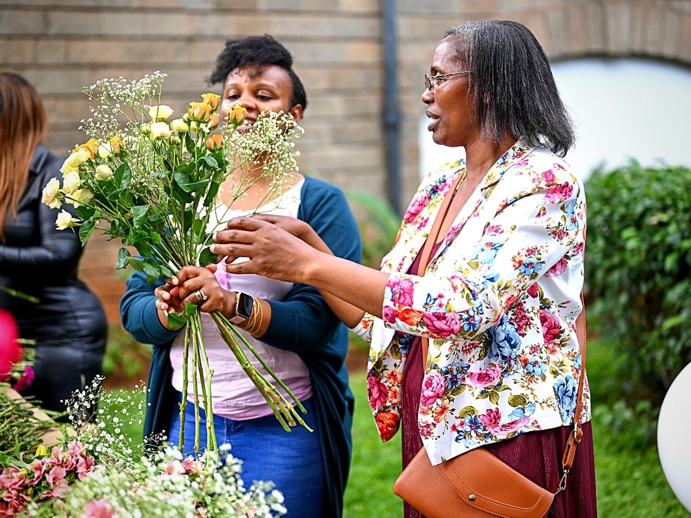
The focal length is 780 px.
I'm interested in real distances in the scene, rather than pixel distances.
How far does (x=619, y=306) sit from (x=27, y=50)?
511 centimetres

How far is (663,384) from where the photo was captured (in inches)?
194

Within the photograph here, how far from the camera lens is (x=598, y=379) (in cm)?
612

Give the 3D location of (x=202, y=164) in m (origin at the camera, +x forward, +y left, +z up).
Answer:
(1.90, 0.35, 0.23)

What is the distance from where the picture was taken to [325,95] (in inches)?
311

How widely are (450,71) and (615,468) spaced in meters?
3.30

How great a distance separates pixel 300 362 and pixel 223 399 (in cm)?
27

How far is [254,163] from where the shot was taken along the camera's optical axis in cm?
217

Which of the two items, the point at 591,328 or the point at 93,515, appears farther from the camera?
the point at 591,328

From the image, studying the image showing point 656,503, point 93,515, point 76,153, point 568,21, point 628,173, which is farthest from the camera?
point 568,21

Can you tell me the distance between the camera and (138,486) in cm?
157

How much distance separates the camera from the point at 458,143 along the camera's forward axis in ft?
6.98

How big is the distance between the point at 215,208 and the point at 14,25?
5368 mm

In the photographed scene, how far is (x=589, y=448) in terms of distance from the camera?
2.10m

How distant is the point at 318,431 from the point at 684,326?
8.25ft

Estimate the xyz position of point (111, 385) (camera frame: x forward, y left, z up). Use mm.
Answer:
(6355, 1898, -1030)

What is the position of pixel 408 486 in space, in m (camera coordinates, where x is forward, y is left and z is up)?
(2.01, -0.16, -0.58)

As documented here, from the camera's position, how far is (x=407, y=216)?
2.38m

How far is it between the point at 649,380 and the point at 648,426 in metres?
0.37

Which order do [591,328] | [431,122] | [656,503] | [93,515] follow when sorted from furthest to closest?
1. [591,328]
2. [656,503]
3. [431,122]
4. [93,515]

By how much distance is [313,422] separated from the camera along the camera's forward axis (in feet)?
8.11

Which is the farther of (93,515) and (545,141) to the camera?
(545,141)

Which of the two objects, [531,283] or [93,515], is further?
[531,283]
